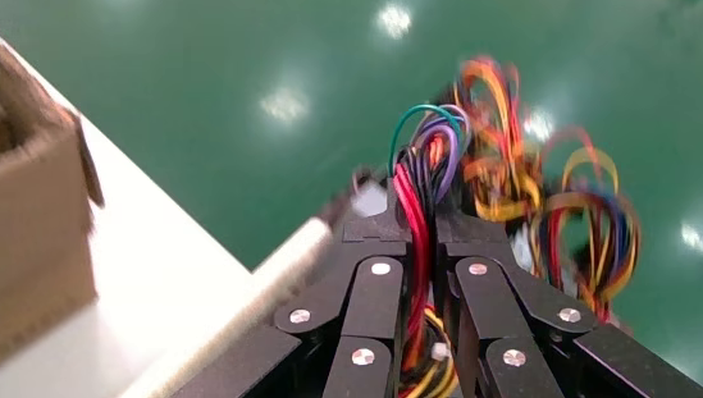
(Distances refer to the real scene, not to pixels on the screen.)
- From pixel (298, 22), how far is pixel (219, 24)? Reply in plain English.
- From pixel (298, 22) to pixel (219, 24) it is 318 mm.
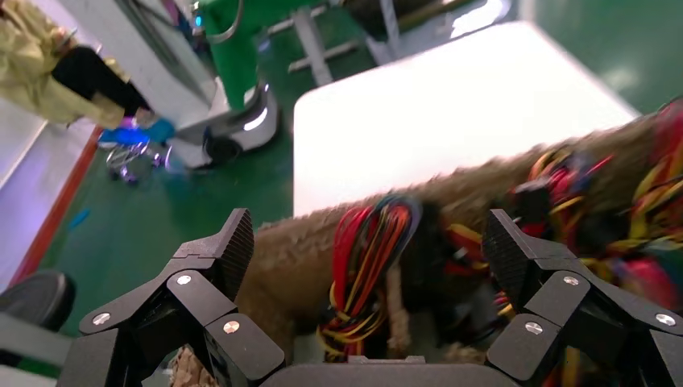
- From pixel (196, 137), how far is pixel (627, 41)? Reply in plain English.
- From pixel (196, 137) to pixel (627, 41) it is 2223 mm.
